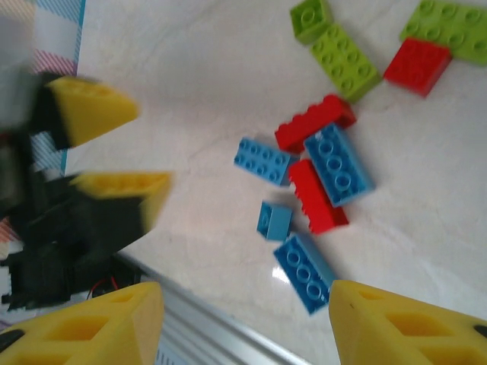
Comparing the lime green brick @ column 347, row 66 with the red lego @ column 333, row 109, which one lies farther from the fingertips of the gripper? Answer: the lime green brick
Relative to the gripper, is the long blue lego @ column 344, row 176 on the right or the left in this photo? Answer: right
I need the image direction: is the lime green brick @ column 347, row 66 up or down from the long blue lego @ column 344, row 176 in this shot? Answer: up
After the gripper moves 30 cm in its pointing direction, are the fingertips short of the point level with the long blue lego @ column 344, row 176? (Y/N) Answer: N
